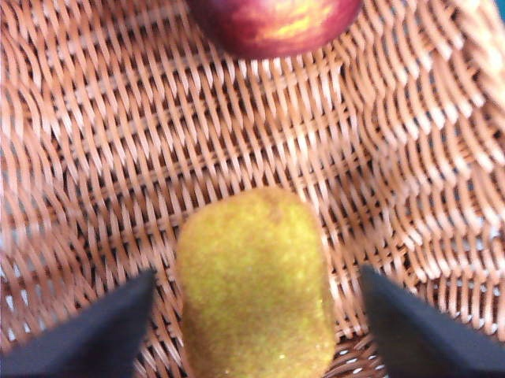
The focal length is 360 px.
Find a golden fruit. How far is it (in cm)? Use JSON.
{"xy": [254, 287], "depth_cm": 10.7}
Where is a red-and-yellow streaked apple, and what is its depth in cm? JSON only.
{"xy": [272, 24], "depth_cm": 12.1}
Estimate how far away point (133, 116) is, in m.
0.157
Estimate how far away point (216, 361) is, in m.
0.107
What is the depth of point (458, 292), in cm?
14.1
